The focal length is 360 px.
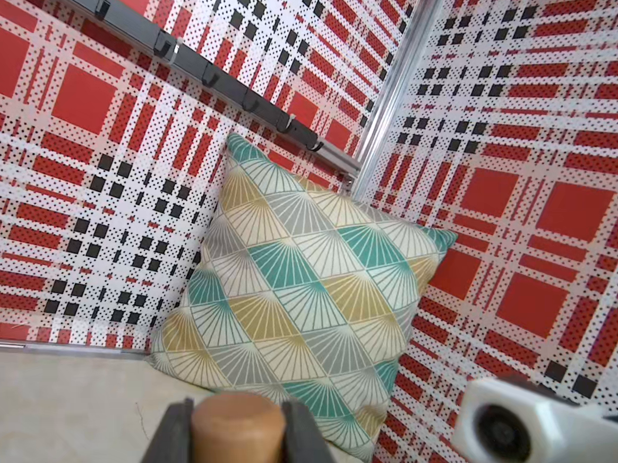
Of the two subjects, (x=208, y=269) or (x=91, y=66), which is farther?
(x=208, y=269)

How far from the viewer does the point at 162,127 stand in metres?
0.536

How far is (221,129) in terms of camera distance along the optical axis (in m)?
0.608

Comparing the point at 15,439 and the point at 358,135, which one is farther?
the point at 358,135

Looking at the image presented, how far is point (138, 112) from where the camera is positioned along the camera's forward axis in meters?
0.503

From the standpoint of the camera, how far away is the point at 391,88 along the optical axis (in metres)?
0.842

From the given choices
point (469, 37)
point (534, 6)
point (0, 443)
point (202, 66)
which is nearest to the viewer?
point (0, 443)

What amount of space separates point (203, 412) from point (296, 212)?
509 mm

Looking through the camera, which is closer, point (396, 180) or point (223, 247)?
point (223, 247)

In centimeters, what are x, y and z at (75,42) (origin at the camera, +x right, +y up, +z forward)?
(-30.9, 23.8, 41.7)

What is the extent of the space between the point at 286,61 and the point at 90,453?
628 mm

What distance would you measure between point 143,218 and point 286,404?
561 mm

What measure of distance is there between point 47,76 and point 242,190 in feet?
1.045

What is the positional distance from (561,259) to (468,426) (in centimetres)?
51.7

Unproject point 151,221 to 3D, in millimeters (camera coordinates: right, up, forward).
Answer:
(-274, 16, 579)

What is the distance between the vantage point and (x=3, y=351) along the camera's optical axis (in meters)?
0.420

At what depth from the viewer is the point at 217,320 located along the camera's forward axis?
1.820 feet

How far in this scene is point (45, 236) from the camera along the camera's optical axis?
0.472 m

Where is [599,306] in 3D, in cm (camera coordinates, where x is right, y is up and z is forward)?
(37.4, -9.2, 57.1)

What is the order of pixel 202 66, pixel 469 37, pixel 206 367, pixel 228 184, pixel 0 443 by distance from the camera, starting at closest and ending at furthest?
pixel 0 443 < pixel 202 66 < pixel 206 367 < pixel 228 184 < pixel 469 37

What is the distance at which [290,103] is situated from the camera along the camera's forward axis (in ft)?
2.248

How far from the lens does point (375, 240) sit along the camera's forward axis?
2.003ft

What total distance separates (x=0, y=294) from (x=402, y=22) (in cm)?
90.9
